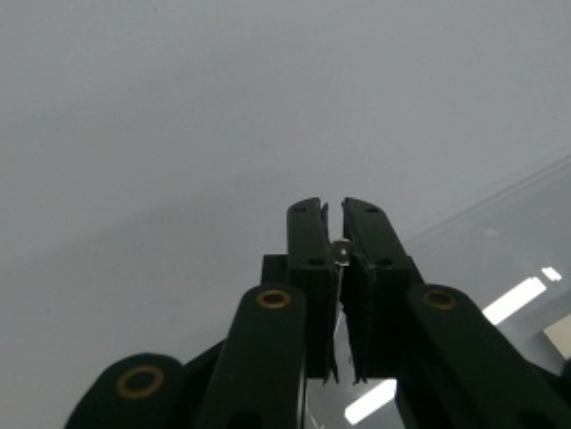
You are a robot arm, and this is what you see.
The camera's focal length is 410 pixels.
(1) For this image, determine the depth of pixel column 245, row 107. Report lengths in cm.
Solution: 23.8
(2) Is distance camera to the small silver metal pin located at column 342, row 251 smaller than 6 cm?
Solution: no
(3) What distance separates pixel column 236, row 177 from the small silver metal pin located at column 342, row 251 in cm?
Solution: 13.9
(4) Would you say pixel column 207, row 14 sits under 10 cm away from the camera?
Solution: no
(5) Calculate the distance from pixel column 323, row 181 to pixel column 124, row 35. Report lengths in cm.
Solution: 14.9
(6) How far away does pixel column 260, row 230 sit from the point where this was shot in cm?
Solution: 21.8
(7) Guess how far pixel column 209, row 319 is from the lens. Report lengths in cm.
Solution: 20.2
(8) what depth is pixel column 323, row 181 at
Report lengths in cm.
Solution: 22.9
